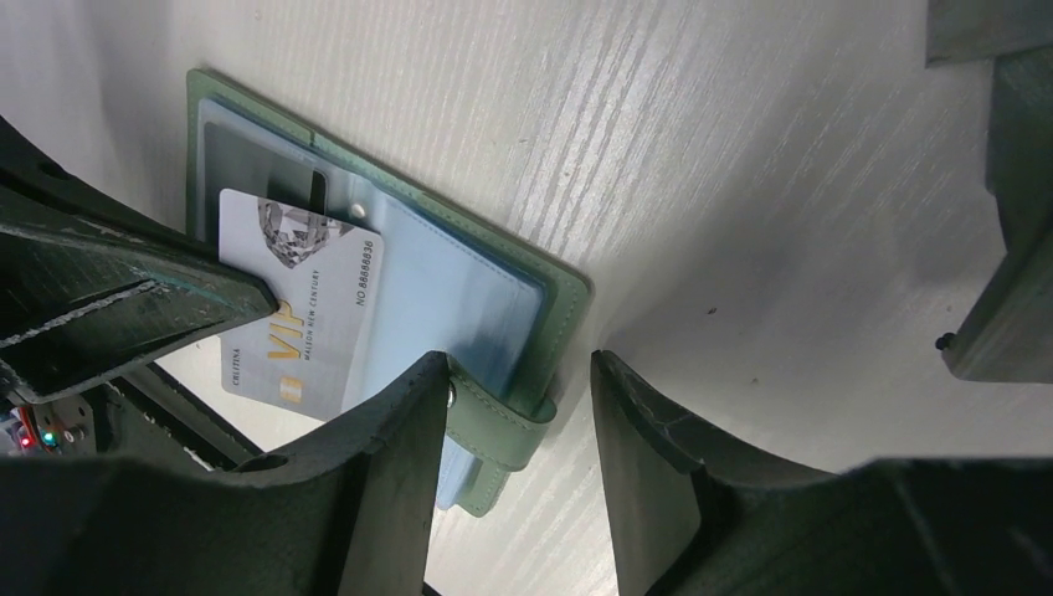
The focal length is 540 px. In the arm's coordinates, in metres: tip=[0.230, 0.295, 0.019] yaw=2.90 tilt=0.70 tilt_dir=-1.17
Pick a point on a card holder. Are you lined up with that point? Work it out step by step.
Card holder: pixel (506, 344)
Going straight down, the gripper lands at: (532, 348)
Error right in the image ≈ -0.008 m
Error up in the image ≈ 0.000 m
Image right, in the arm's axes = (cos(yaw), sin(yaw)) = (cos(2.90), sin(2.90)) = (-0.971, 0.239)
Image up, in the arm's axes = (-sin(yaw), cos(yaw)) = (-0.239, -0.971)
Move = error right * image right + error up * image up = -0.008 * (-0.971, 0.239) + 0.000 * (-0.239, -0.971) = (0.008, -0.002) m
Goal = tip + move = (0.230, 0.295) + (0.008, -0.002) = (0.238, 0.293) m
Distance to move = sqrt(0.008^2 + (-0.002)^2) = 0.008 m
Lined up (within 0.02 m)? 0.008 < 0.02, so yes
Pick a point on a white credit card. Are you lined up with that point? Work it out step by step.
White credit card: pixel (294, 354)
Going straight down, the gripper lands at: (532, 348)
Error right in the image ≈ -0.091 m
Error up in the image ≈ -0.018 m
Image right, in the arm's axes = (cos(yaw), sin(yaw)) = (cos(2.90), sin(2.90)) = (-0.971, 0.239)
Image up, in the arm's axes = (-sin(yaw), cos(yaw)) = (-0.239, -0.971)
Move = error right * image right + error up * image up = -0.091 * (-0.971, 0.239) + (-0.018) * (-0.239, -0.971) = (0.093, -0.004) m
Goal = tip + move = (0.230, 0.295) + (0.093, -0.004) = (0.323, 0.291) m
Distance to move = sqrt(0.093^2 + (-0.004)^2) = 0.093 m
Lined up (within 0.02 m)? 0.093 >= 0.02, so no
